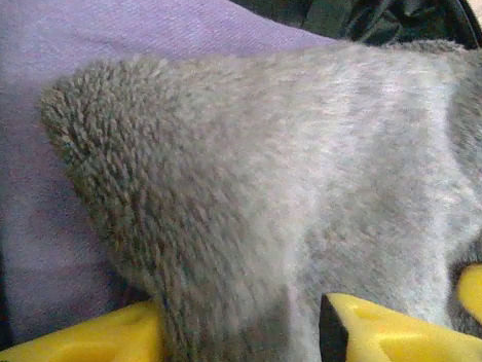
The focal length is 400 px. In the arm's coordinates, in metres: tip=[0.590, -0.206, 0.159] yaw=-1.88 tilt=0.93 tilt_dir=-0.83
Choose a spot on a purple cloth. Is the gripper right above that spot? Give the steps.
Purple cloth: at (66, 3)
Going straight down, the gripper lands at: (246, 315)
Offset right in the picture ≈ -0.047 m
Offset up in the picture ≈ 0.088 m
Picture right, in the arm's axes = (cos(yaw), sin(yaw)) = (cos(-1.88), sin(-1.88)) = (-0.304, -0.953)
Picture up, in the arm's axes = (-sin(yaw), cos(yaw)) = (0.953, -0.304)
Move = offset right · picture right + offset up · picture up = -0.047 · (-0.304, -0.953) + 0.088 · (0.953, -0.304) = (0.098, 0.018) m
New position = tip + move = (0.590, -0.206) + (0.098, 0.018) = (0.688, -0.188) m
Length of the move = √(0.098² + 0.018²) = 0.100 m
Lined up (within 0.02 m)? 0.100 ≥ 0.02, so no
